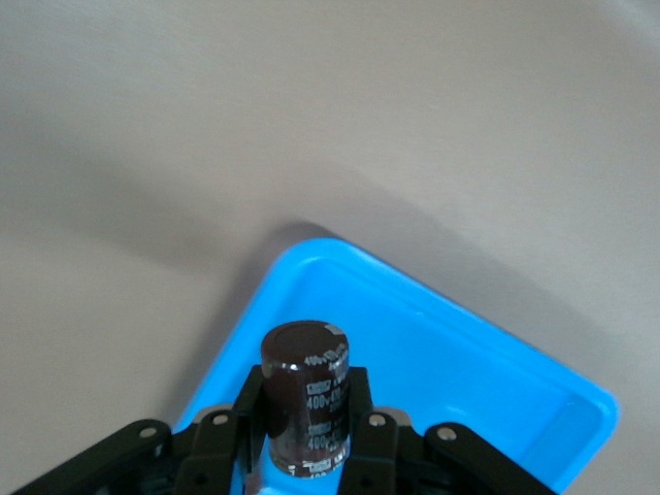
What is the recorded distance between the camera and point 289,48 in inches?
9.66

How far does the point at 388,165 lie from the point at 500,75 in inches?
3.81

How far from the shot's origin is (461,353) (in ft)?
1.080

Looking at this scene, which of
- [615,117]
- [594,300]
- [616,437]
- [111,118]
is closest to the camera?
[111,118]

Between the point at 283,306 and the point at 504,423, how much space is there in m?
0.234

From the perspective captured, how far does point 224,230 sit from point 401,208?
0.125 meters

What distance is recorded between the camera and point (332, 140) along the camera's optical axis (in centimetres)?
26.6

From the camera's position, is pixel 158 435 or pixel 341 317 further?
pixel 341 317

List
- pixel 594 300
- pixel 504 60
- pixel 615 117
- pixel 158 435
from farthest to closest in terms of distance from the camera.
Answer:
pixel 594 300 > pixel 615 117 > pixel 504 60 > pixel 158 435

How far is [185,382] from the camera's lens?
30.1 cm

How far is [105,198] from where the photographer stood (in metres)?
0.255

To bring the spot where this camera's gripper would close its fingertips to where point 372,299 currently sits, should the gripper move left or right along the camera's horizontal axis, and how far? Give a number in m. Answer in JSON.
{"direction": "right", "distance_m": 0.040}

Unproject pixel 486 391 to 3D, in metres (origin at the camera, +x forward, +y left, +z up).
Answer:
(0.346, -0.133, -0.121)

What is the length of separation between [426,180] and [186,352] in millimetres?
215

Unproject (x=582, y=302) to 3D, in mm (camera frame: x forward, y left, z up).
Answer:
(335, -210, -43)

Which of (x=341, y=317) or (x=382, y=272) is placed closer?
(x=382, y=272)

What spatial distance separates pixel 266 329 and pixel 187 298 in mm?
60

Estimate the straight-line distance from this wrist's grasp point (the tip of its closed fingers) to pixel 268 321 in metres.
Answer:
0.110

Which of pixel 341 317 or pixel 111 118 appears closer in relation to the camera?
pixel 111 118

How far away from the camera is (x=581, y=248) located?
1.045 ft

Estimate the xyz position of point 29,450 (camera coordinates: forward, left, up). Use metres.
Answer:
(0.298, 0.228, -0.149)

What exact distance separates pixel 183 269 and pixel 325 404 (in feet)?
0.598

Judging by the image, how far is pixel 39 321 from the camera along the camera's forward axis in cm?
27.1

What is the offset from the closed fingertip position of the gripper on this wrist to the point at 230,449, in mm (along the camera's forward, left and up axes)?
(-63, 16, 12)

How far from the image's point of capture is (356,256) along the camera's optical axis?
0.852ft

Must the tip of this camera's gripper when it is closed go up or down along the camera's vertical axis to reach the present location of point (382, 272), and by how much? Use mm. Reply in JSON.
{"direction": "up", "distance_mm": 48}

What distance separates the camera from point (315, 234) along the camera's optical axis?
283mm
